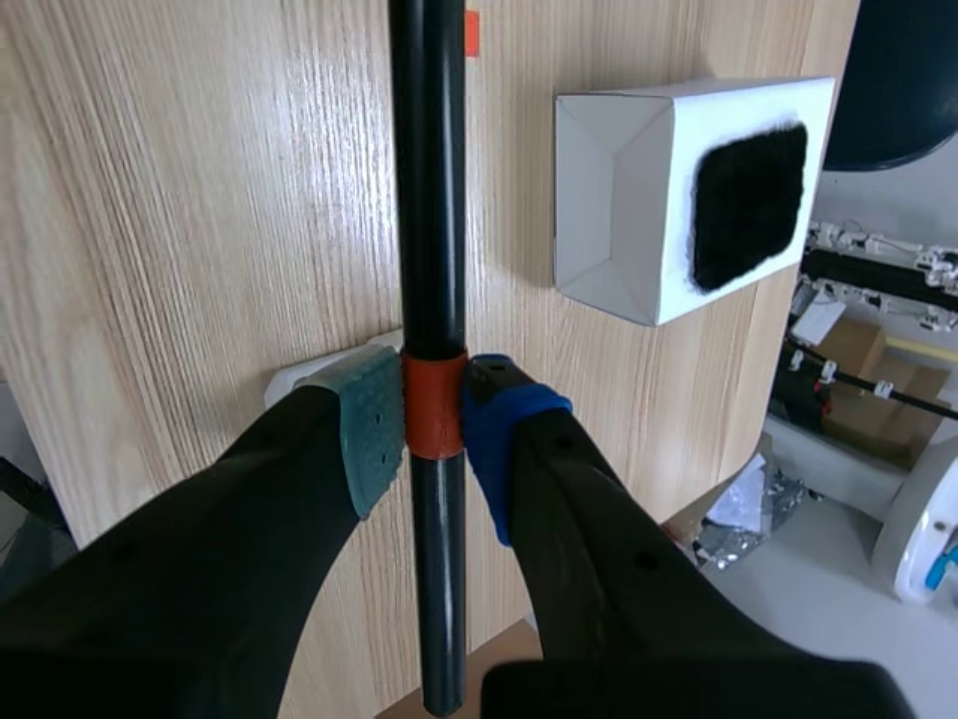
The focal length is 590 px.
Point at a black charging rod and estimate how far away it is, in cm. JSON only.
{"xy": [430, 180], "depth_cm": 10.1}
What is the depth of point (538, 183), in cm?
32.7
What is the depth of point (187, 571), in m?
0.062
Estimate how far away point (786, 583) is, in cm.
195.8
